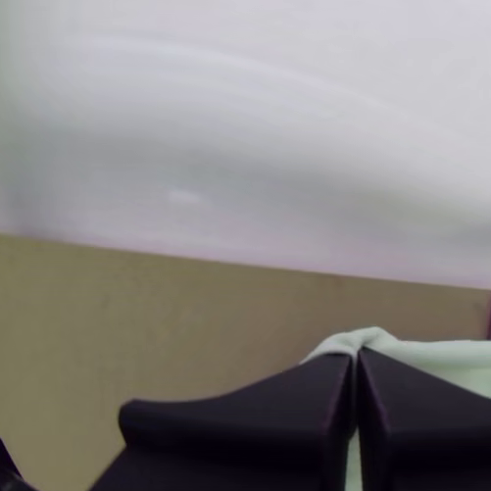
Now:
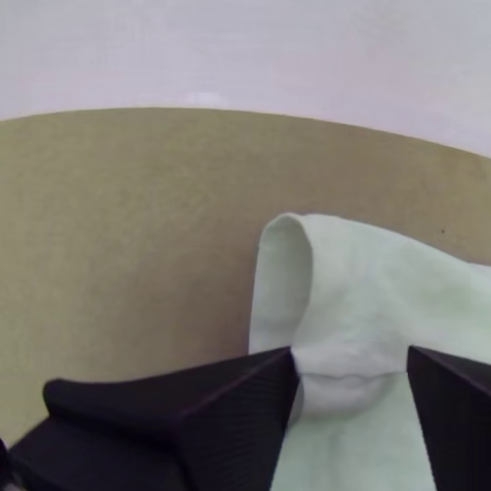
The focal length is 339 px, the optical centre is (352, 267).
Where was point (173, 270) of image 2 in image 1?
[205, 317]
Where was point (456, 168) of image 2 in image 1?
[325, 282]
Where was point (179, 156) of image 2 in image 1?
[207, 278]
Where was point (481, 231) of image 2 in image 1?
[336, 311]
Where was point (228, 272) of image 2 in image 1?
[224, 320]
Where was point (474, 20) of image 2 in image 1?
[327, 212]
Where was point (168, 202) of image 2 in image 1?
[203, 294]
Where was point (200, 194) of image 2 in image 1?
[215, 293]
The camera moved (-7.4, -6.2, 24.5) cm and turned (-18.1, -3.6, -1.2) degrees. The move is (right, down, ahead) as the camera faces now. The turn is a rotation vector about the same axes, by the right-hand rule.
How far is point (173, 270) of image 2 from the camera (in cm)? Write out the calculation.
Match in image 1: (205, 317)
Lens distortion: too large to triangulate
Estimated depth: about 11.9 cm
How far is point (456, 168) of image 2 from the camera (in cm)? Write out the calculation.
Match in image 1: (325, 282)
Lens distortion: too large to triangulate
Estimated depth: about 20.4 cm
